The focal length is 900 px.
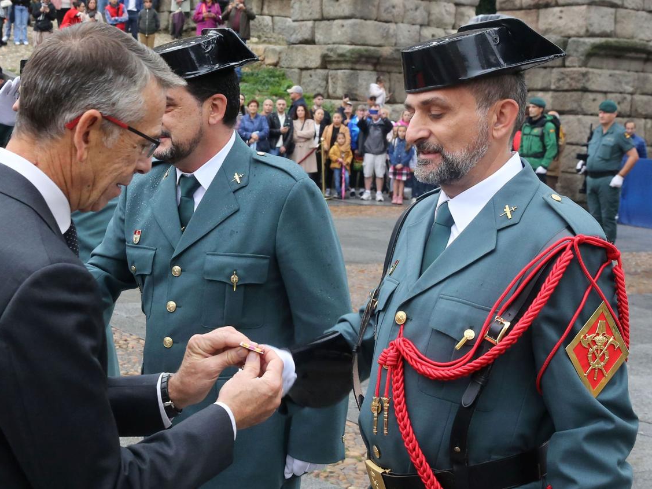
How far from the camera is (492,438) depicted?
2.10 metres

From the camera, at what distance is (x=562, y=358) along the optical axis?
203cm

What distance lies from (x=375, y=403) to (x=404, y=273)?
0.37m

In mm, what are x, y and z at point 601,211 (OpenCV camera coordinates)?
(3678, -440, 12005)

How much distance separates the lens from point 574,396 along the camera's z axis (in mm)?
2009

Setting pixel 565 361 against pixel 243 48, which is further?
pixel 243 48

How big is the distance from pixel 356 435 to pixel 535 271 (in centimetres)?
310

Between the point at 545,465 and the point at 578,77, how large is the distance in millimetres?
15015

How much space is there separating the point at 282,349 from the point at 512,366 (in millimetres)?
780

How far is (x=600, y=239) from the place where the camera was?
215 centimetres

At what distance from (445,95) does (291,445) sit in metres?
1.29

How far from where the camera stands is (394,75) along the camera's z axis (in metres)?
18.9

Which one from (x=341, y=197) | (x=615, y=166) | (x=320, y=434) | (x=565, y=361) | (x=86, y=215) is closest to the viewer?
(x=565, y=361)

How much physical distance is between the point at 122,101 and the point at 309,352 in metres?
1.02

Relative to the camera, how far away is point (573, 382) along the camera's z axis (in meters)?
2.01

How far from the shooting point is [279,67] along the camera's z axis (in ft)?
66.1

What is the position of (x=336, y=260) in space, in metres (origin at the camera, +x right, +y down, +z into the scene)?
(0.04, 0.05, 3.02)

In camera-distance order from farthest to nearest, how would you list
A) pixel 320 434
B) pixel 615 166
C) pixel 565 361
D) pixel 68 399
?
pixel 615 166
pixel 320 434
pixel 565 361
pixel 68 399

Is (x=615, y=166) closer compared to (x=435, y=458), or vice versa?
(x=435, y=458)

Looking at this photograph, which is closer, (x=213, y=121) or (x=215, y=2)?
(x=213, y=121)

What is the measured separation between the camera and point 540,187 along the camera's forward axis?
7.68 ft

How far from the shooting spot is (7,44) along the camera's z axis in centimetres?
2129

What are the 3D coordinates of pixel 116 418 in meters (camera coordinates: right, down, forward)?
(-0.52, 0.44, 2.25)
